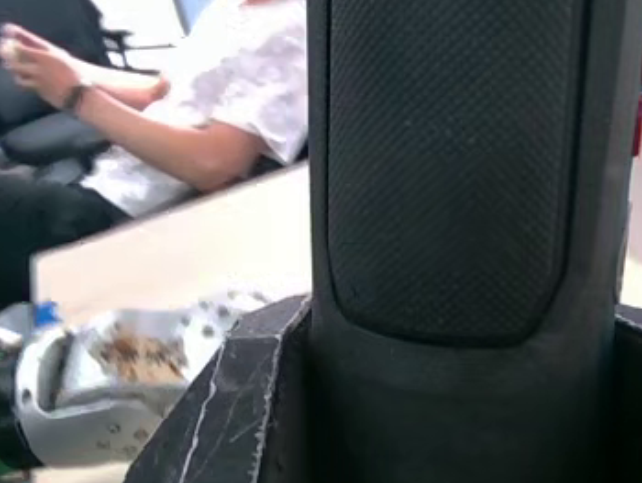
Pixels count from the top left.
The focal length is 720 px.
1. Estimate the distance that separates the seated person at (186, 78) and the point at (184, 166). Answer in millimetres. Roughly is fine. Write numbers in words.
Two hundred forty-eight millimetres
2. How far away from the viewer does the seated person at (186, 78) sit? Answer in millimetres. Roughly is fine. Write numbers in words.
One thousand four hundred eleven millimetres
3. Work out how far the point at (378, 116) is from the camera's viewpoint. Answer in millimetres. Roughly is fine. Write numbers in words.
Sixty-five millimetres
4. Does the point at (635, 368) or the point at (184, 166) sit farther from the camera?
The point at (184, 166)
